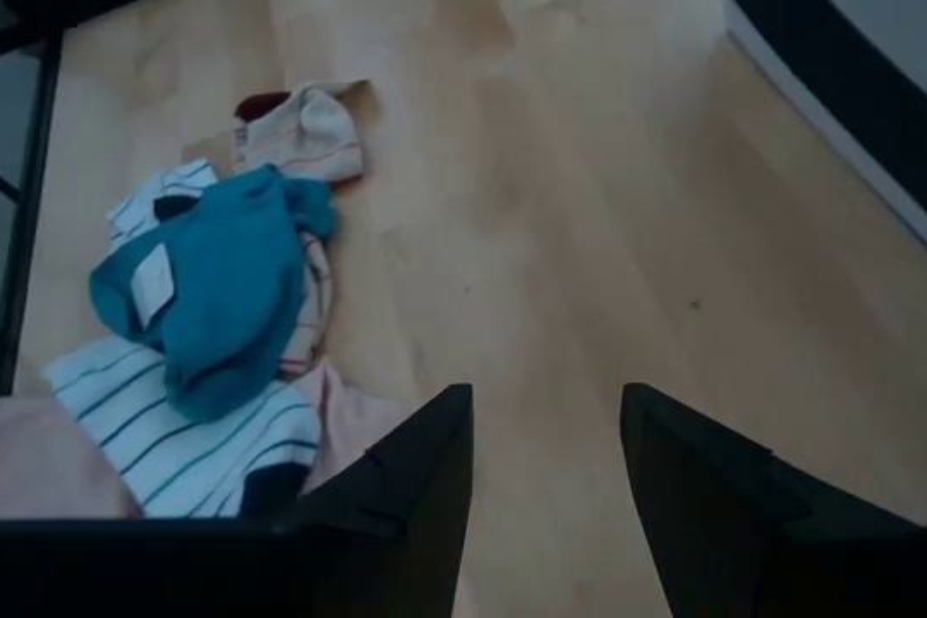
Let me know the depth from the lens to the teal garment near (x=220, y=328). 27.2 centimeters, roughly.
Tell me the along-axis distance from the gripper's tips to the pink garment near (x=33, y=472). Around 15.5 centimeters forward.
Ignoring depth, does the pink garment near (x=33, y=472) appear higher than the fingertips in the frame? No.
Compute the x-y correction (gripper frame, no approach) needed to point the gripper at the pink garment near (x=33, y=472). To center the pink garment near (x=33, y=472) on the tool axis, the gripper moves 26.3 centimeters left and 13.1 centimeters down.
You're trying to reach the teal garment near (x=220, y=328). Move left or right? Left, I think.
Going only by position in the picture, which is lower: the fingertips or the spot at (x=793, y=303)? In the picture, the fingertips appear lower than the spot at (x=793, y=303).
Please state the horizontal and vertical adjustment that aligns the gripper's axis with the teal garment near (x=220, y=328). The gripper should go 14.6 centimeters left and 4.7 centimeters down.
